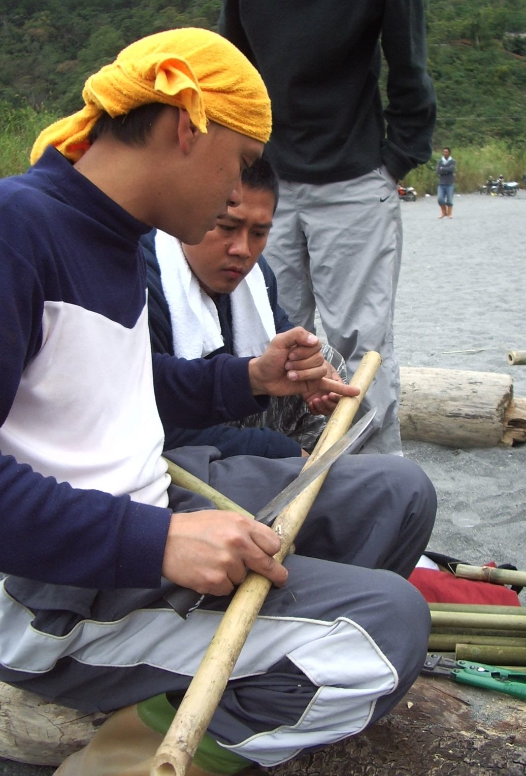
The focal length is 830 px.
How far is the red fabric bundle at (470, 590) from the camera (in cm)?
254.1
